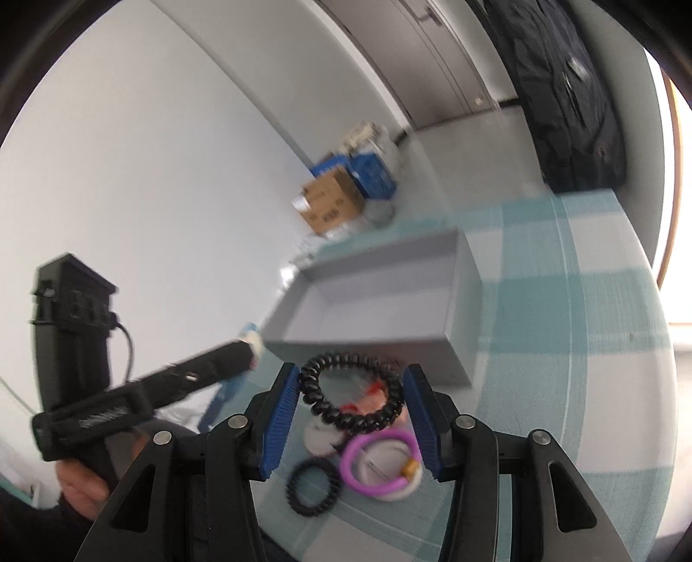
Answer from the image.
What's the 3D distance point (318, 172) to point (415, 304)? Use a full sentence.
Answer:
The estimated distance from point (415, 304) to point (318, 172) is 132.3 centimetres.
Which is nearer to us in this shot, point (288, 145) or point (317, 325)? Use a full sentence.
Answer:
For point (288, 145) versus point (317, 325), closer to the camera is point (317, 325).
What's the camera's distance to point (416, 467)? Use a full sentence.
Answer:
The estimated depth of point (416, 467) from the camera is 13.5 centimetres.
